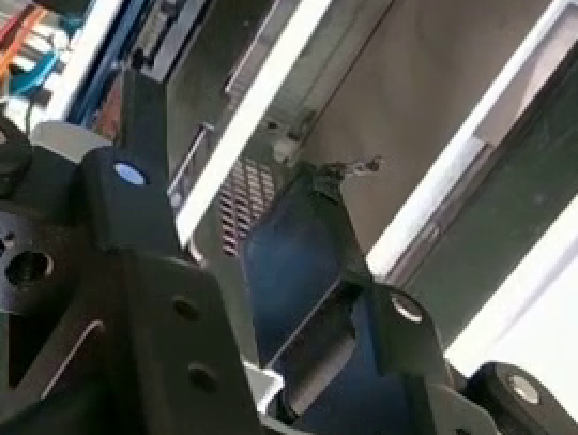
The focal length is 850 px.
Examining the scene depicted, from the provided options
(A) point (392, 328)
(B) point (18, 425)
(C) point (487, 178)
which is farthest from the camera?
(C) point (487, 178)

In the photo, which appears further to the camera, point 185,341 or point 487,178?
point 487,178

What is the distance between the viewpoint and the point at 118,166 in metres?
0.11

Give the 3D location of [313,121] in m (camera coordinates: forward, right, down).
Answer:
(0.357, 0.009, -0.040)

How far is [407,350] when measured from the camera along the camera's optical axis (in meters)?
0.12

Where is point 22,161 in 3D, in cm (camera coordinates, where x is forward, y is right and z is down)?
(10.8, -3.5, -0.7)

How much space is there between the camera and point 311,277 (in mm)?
136

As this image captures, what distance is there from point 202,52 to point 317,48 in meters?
0.17

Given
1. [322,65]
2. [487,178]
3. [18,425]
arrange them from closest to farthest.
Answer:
[18,425] → [487,178] → [322,65]

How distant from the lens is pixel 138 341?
0.08m

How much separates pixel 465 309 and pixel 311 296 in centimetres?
7.4

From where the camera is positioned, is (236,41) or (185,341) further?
(236,41)

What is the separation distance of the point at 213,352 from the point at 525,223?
0.12 m

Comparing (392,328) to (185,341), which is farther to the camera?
(392,328)

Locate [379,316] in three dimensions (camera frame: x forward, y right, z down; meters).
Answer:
(0.122, 0.012, 0.014)

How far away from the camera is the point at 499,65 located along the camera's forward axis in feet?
0.61

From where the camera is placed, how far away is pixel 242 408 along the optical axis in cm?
8.1

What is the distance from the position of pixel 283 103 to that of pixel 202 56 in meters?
0.17

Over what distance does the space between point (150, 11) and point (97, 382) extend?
4.61 inches

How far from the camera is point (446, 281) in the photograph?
194 millimetres

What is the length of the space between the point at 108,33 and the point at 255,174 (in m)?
0.16

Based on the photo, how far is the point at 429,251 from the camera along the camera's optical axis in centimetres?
19.1

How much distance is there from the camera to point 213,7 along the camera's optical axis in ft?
0.59
